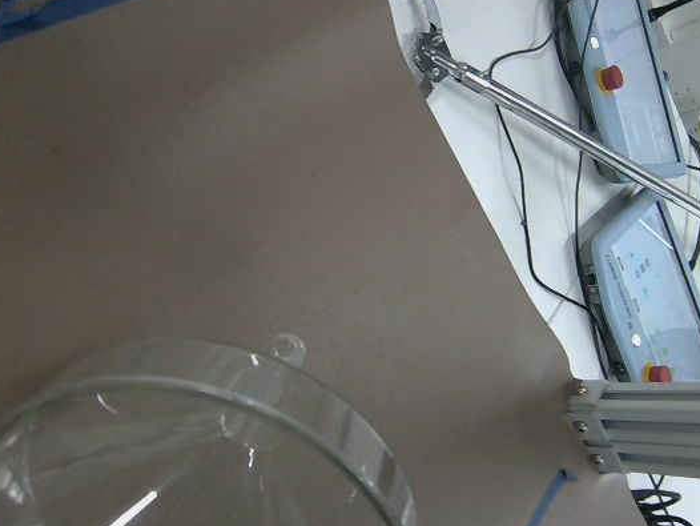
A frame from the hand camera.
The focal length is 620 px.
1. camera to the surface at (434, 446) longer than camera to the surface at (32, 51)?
Yes.
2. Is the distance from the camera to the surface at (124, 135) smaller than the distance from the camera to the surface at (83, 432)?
No.
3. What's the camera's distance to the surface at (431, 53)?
0.568 m, roughly.
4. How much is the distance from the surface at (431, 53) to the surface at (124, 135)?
They're about 0.369 m apart.
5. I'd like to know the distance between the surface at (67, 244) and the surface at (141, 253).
Best guess: 0.031 m.
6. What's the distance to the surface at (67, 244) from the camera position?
I'd estimate 0.253 m.
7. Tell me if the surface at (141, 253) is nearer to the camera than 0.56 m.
Yes.
